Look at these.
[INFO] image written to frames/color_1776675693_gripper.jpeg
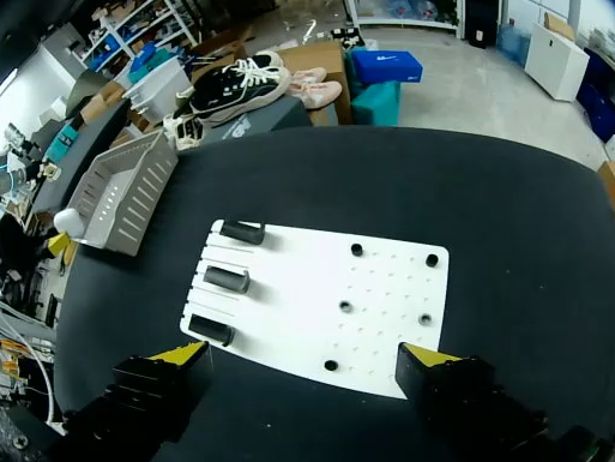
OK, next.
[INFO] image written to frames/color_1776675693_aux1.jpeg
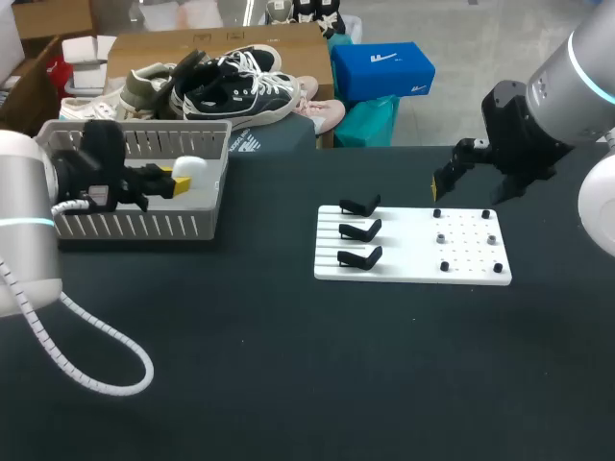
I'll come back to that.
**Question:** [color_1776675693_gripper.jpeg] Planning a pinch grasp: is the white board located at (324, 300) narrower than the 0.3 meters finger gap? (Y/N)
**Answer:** Y

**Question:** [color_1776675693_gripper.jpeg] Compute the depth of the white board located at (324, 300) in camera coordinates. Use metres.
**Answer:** 0.257 meters

